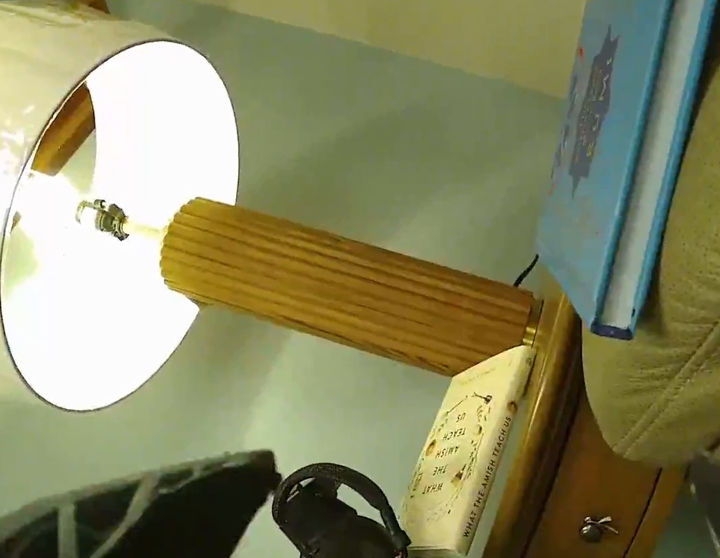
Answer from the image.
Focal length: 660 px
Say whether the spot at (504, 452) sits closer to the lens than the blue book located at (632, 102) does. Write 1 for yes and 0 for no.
0
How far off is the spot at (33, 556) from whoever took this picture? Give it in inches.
About 3in from the camera.
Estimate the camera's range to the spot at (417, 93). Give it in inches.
The camera is 56in from the spot at (417, 93).
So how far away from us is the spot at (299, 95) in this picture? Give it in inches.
That's 57in.
